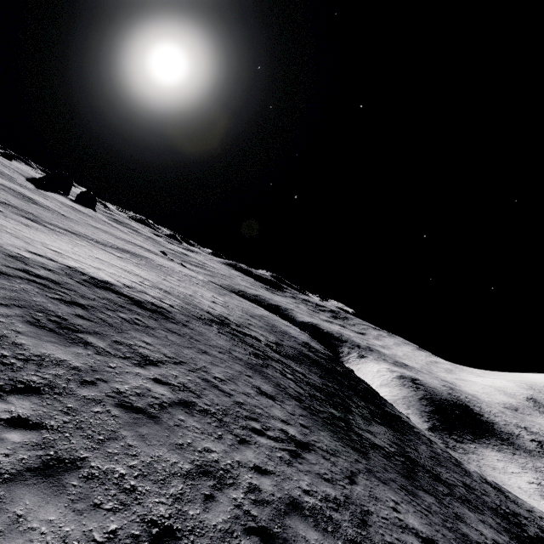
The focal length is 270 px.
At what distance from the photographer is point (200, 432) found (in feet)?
25.5

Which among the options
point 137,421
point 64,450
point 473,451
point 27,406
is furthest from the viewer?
point 473,451

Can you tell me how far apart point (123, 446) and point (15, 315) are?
18.4ft

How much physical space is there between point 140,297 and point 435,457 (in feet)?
87.0

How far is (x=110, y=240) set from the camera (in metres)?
36.8

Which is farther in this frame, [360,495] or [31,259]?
[31,259]

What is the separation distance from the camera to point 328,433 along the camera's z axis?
13.5 m

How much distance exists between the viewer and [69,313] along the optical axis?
10.0 meters

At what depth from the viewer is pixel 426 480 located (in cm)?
1650

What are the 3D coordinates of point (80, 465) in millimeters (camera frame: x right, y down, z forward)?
(-3479, 3510, 4938)

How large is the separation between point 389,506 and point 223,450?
25.9 feet

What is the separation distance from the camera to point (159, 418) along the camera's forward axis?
7293mm

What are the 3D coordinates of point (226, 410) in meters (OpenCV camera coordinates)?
(-1.62, 4.95, 9.70)

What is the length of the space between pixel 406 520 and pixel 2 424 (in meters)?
13.3

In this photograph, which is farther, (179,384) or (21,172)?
(21,172)

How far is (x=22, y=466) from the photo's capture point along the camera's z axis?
173 inches

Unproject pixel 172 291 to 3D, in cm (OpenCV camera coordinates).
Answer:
(-811, 164, 2227)

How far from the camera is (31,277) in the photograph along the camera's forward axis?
11.3 meters

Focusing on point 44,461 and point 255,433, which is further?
point 255,433

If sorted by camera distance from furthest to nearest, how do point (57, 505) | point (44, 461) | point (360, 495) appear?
point (360, 495) → point (44, 461) → point (57, 505)

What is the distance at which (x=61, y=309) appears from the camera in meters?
9.95

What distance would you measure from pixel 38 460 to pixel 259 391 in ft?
31.2

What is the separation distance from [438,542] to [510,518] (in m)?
17.2
